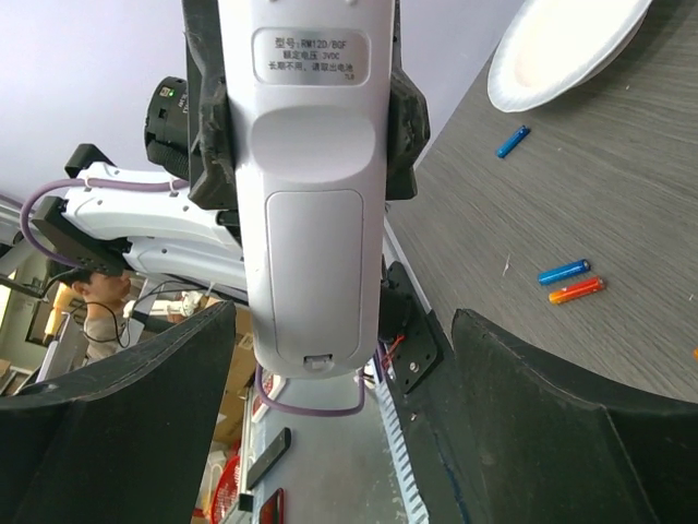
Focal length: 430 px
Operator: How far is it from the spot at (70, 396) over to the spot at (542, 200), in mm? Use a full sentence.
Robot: The distance from the spot at (70, 396) to the spot at (542, 200) is 417 mm.
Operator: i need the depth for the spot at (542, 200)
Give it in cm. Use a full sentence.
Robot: Looking through the camera, the spot at (542, 200) is about 40.7 cm away.
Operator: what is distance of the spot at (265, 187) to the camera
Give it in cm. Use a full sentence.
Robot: The spot at (265, 187) is at a depth of 11.8 cm.
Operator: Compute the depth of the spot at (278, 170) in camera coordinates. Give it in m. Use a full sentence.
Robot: The spot at (278, 170) is at a depth of 0.116 m.
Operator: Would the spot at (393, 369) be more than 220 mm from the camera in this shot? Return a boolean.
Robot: true
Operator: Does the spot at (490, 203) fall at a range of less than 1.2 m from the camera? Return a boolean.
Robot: true
